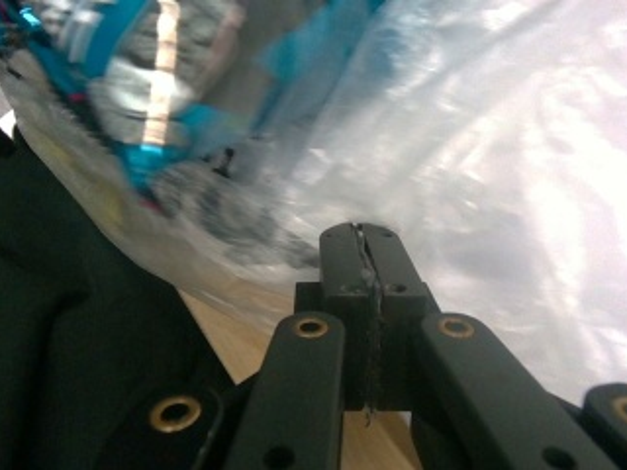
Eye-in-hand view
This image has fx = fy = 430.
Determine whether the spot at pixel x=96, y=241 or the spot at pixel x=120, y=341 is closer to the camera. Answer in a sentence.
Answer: Comparing the spot at pixel x=96, y=241 and the spot at pixel x=120, y=341, the smaller distance from the camera belongs to the spot at pixel x=120, y=341.
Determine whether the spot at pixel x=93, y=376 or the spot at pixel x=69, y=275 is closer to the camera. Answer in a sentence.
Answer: Comparing the spot at pixel x=93, y=376 and the spot at pixel x=69, y=275, the smaller distance from the camera belongs to the spot at pixel x=93, y=376.
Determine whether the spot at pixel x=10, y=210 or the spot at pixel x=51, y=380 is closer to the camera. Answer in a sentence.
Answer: Comparing the spot at pixel x=10, y=210 and the spot at pixel x=51, y=380, the smaller distance from the camera belongs to the spot at pixel x=51, y=380.
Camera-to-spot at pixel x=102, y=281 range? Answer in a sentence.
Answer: As far as I can tell, the spot at pixel x=102, y=281 is 22.4 cm from the camera.
